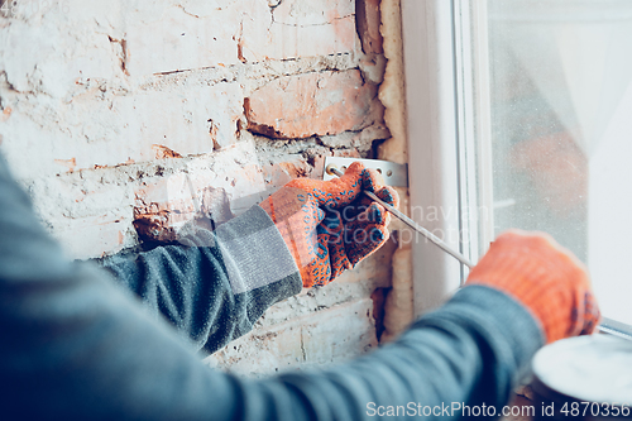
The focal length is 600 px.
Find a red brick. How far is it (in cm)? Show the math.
Position in the image: (312, 105)
Endpoints: (245, 113), (378, 100)
Size in pixels = sqrt((378 - 245)^2 + (113 - 100)^2) = 134 px
True size ≈ 16.0 cm
Distance = focal length * true size / size in pixels = 600 * 16.0 / 134 = 71.6 cm
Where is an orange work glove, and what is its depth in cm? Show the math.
Position in the image: (331, 221)
Endpoints: (286, 243), (395, 191)
Size in pixels = sqrt((395 - 286)^2 + (243 - 191)^2) = 121 px
True size ≈ 13.8 cm
Distance = focal length * true size / size in pixels = 600 * 13.8 / 121 = 68.4 cm
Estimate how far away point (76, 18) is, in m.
0.593
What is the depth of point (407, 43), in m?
0.725
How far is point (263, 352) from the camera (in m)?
0.720
